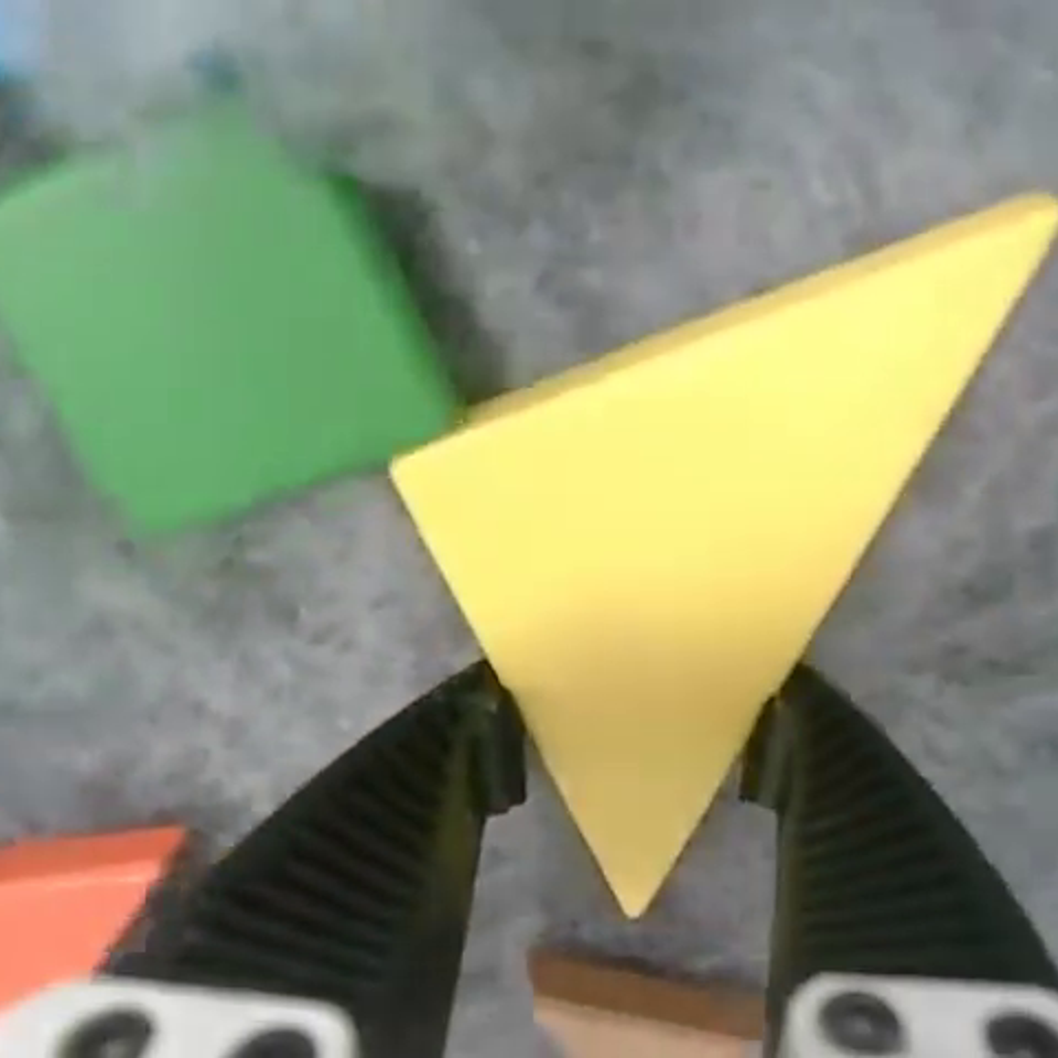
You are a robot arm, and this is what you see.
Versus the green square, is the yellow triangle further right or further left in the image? right
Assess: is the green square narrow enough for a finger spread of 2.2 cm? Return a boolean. false
